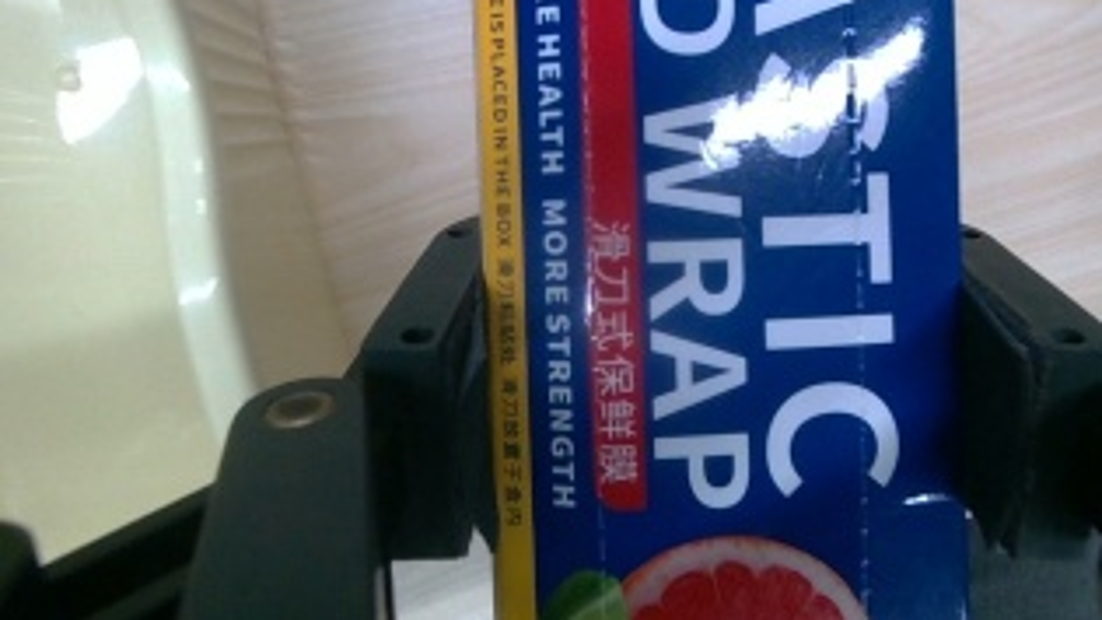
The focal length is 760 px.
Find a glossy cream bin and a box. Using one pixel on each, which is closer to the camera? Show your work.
Glossy cream bin: at (113, 295), depth: about 28.7 cm
Box: at (718, 155), depth: about 8.4 cm
Compare the depths: 8.4 < 28.7
Closer to the camera: box
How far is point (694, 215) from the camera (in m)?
0.084
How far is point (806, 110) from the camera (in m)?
0.085
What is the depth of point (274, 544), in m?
0.053
